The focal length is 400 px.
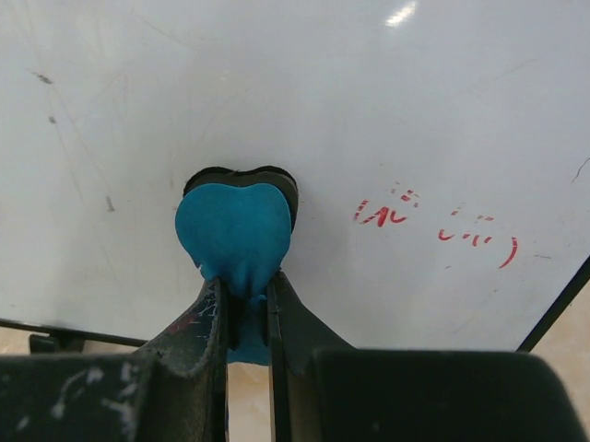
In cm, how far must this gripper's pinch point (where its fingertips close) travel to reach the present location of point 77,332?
10.4

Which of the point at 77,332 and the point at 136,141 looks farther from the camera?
the point at 77,332

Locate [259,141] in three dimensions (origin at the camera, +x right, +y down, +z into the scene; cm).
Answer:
(-1.2, -2.7, 13.3)

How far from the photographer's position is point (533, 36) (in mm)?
114

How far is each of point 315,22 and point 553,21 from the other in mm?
64

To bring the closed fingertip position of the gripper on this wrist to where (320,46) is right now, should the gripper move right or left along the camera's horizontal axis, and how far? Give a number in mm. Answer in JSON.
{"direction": "right", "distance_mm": 21}

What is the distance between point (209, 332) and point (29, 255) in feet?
0.38

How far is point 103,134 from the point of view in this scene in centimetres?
12.7

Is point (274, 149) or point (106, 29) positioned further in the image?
point (274, 149)

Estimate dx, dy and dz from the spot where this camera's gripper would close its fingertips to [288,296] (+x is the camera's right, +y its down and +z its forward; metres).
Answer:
(0.012, 0.000, -0.034)

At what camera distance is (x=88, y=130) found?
0.412 feet

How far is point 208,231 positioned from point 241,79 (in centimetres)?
4.7

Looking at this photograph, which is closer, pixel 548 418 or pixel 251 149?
pixel 548 418

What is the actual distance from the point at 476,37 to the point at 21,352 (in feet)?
0.81

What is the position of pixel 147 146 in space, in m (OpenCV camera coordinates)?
(-0.050, -0.025, 0.131)

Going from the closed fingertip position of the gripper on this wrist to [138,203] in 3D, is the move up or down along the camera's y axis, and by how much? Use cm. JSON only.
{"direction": "up", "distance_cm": 2.8}

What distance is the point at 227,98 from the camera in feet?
0.41

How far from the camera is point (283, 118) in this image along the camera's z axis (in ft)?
0.42

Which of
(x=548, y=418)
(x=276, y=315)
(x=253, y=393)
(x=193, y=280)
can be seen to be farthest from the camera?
(x=253, y=393)

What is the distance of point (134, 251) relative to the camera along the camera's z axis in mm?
156

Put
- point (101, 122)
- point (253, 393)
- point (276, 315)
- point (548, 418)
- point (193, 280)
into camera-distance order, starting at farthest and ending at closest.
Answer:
point (253, 393) → point (193, 280) → point (101, 122) → point (276, 315) → point (548, 418)

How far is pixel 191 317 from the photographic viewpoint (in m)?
0.09

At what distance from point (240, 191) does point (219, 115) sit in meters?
0.03

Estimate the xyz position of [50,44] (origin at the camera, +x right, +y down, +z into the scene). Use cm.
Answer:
(-7.2, -5.2, 11.1)

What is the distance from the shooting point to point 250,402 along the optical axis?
211 millimetres

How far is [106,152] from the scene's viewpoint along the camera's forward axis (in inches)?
5.14

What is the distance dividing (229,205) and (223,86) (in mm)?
38
